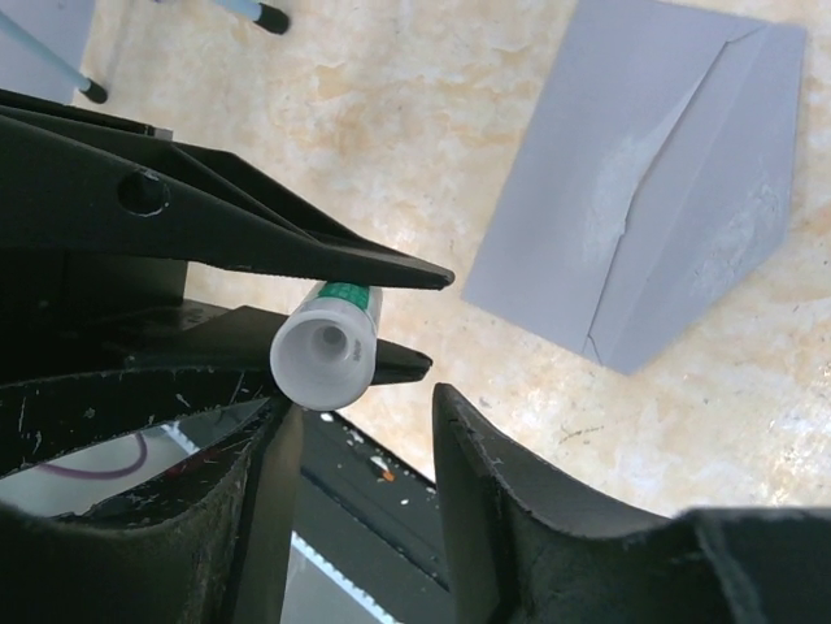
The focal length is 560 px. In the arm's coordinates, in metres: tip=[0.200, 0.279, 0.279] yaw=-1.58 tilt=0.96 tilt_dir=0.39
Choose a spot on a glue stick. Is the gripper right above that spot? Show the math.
Glue stick: at (326, 338)
Going straight down, the gripper lands at: (561, 341)
Gap right in the image ≈ 0.014 m (measured in the arm's xy plane; from this camera angle, the point appears left of the landing spot)
Gap up in the image ≈ 0.016 m
Image right, in the arm's axes = (cos(yaw), sin(yaw)) = (cos(-1.58), sin(-1.58)) = (-0.009, -1.000)
Image up, in the arm's axes = (-sin(yaw), cos(yaw)) = (1.000, -0.009)
Move = gap right · image right + gap up · image up = 0.014 · (-0.009, -1.000) + 0.016 · (1.000, -0.009) = (0.016, -0.014) m
New position = tip + move = (0.200, 0.279) + (0.016, -0.014) = (0.216, 0.265) m
Length of the move = √(0.016² + (-0.014)²) = 0.021 m
Lined up (within 0.02 m)? 0.021 ≥ 0.02, so no
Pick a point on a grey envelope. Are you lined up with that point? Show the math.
Grey envelope: at (639, 217)
Going straight down, the gripper lands at: (561, 341)
Gap right in the image ≈ 0.049 m
Gap up in the image ≈ 0.079 m
Image right, in the arm's axes = (cos(yaw), sin(yaw)) = (cos(-1.58), sin(-1.58)) = (-0.009, -1.000)
Image up, in the arm's axes = (-sin(yaw), cos(yaw)) = (1.000, -0.009)
Move = gap right · image right + gap up · image up = 0.049 · (-0.009, -1.000) + 0.079 · (1.000, -0.009) = (0.079, -0.050) m
New position = tip + move = (0.200, 0.279) + (0.079, -0.050) = (0.279, 0.229) m
Length of the move = √(0.079² + (-0.050)²) = 0.093 m
Lined up (within 0.02 m)? 0.093 ≥ 0.02, so no
